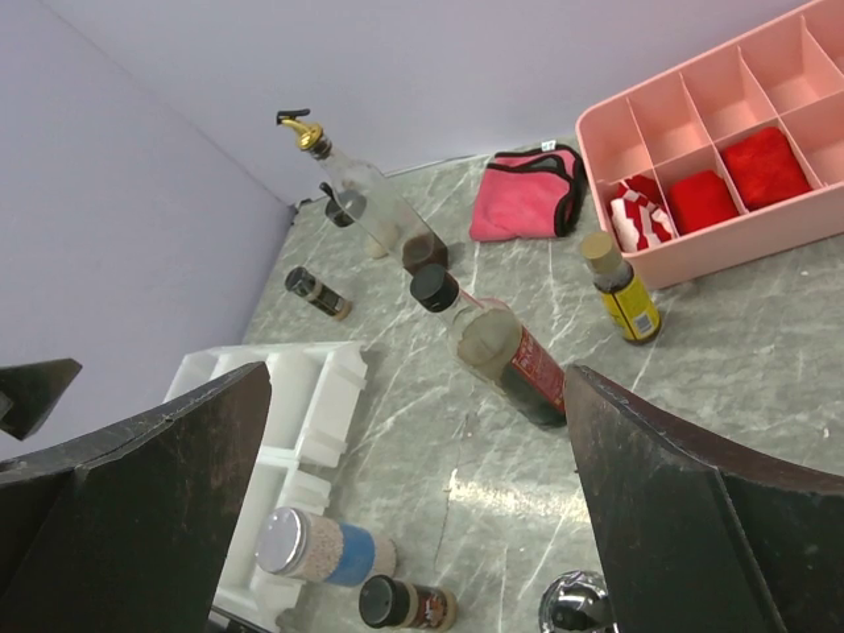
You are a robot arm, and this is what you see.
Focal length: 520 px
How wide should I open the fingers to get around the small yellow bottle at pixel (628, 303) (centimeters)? Best guess: 3.4 centimeters.
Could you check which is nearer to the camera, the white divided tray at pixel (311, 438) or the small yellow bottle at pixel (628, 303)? The small yellow bottle sits closer.
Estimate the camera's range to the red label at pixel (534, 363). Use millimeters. Estimated at 450 millimeters.
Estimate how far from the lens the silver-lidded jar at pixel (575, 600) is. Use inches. Maybe 13.6 inches.
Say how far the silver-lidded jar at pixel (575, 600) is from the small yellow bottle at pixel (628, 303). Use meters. Around 0.254 meters, point to point.
